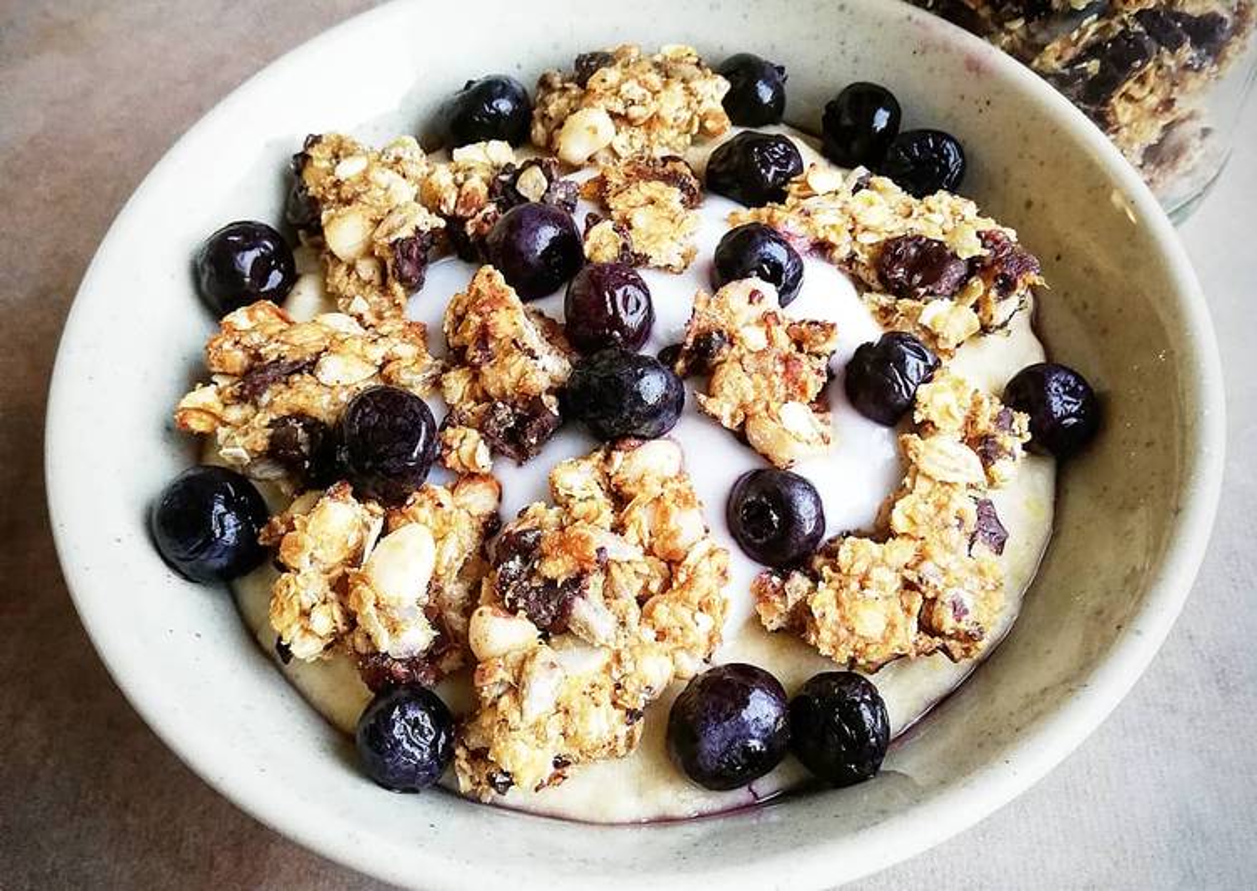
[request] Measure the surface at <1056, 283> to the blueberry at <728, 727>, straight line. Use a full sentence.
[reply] Measured in 3D, the distance from the surface at <1056, 283> to the blueberry at <728, 727> is 0.090 m.
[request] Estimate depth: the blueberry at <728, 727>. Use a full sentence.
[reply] Judging by eye, the blueberry at <728, 727> is 0.212 m from the camera.
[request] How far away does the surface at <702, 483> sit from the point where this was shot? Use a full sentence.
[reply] Judging by eye, the surface at <702, 483> is 0.229 m from the camera.
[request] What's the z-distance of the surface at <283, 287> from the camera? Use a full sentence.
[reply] From the lens, the surface at <283, 287> is about 0.260 m away.
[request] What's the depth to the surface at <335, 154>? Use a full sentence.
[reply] The range from the camera to the surface at <335, 154> is 0.264 m.
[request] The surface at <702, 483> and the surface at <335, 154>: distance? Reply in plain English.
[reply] Straight-line distance, the surface at <702, 483> to the surface at <335, 154>: 0.077 m.
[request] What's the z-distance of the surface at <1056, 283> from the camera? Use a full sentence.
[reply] The surface at <1056, 283> lies at roughly 0.264 m from the camera.
